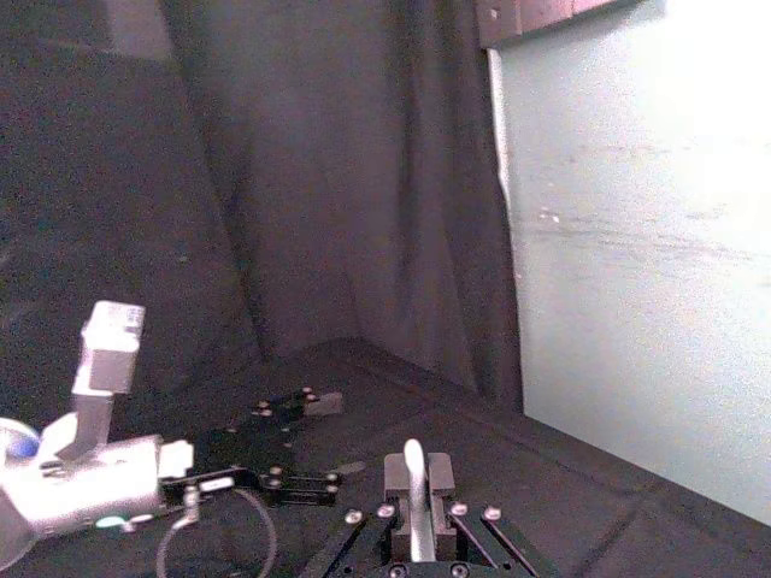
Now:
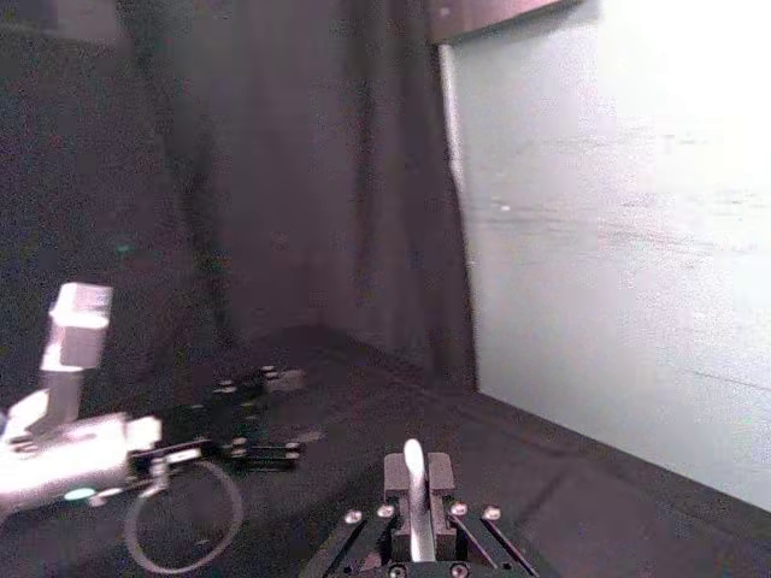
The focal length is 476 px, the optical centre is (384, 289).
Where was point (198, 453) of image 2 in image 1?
[231, 482]
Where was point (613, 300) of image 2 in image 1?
[676, 319]
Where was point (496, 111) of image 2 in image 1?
[547, 117]
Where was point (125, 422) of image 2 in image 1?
[158, 445]
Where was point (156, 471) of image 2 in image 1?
[188, 500]
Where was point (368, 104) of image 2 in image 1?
[411, 112]
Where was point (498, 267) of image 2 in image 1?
[546, 282]
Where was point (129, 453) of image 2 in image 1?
[160, 480]
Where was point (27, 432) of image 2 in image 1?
[56, 457]
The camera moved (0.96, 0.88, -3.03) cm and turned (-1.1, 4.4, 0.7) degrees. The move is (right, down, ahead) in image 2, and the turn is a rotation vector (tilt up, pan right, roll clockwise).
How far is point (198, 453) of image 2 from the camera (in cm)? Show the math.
Match in image 1: (231, 482)
Lens distortion: small
Without the rotation = (231, 482) rotated by (1.1, -4.4, -0.7) degrees = (193, 479)
Disparity in y = 479 - 453 = 26 px
Pixels from centre = 479 - 289 = 190 px
Depth = (focal length · move down - pixels from centre · move ahead) / disparity = (476 · 0.88 - 190 · (-3.03)) / 26 = (418.88 - (-575.7)) / 26 = 994.58 / 26 = 38.3 cm
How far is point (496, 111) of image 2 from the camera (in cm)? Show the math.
Match in image 1: (547, 117)
Lens distortion: small
Without the rotation = (547, 117) rotated by (1.1, -4.4, -0.7) degrees = (506, 109)
Disparity in x = 506 - 496 = 10 px
Pixels from centre = 506 - 384 = 122 px
Depth = (focal length · move right - pixels from centre · move ahead) / disparity = (476 · 0.96 - 122 · (-3.03)) / 10 = (456.96 - (-369.66)) / 10 = 826.62 / 10 = 82.7 cm
